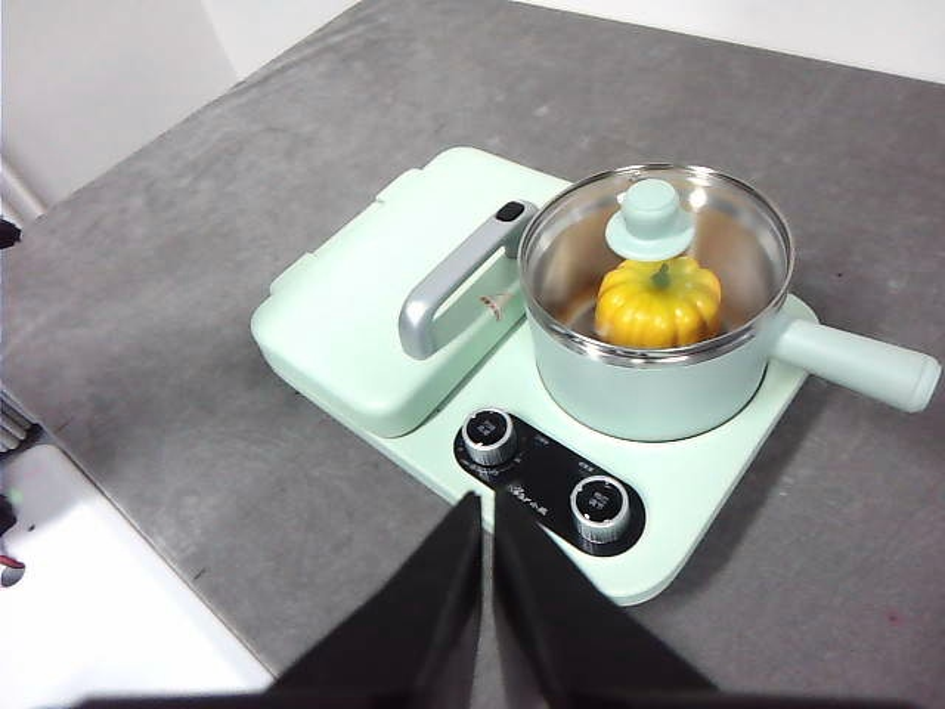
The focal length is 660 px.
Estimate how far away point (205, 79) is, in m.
1.528
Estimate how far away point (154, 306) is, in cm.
66.5
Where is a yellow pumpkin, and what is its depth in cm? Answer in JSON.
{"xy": [654, 303], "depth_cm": 41.8}
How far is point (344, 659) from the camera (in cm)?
7.2
